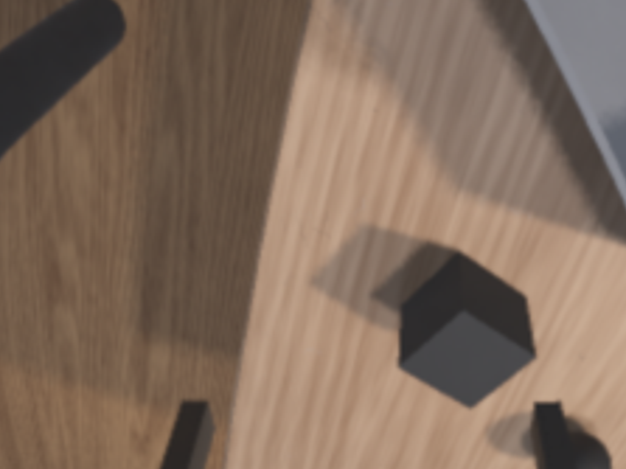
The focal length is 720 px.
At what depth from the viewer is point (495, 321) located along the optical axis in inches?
10.39

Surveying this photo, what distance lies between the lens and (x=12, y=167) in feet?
3.559

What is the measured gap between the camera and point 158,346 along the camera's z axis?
1.255 m

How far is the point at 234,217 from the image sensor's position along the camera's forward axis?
1075 millimetres

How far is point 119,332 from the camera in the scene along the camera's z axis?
125.1 cm

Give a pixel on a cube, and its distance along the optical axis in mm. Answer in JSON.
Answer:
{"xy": [464, 332], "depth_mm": 261}

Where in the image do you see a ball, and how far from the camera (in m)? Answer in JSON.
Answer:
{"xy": [590, 464], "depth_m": 0.311}

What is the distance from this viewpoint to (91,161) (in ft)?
3.466
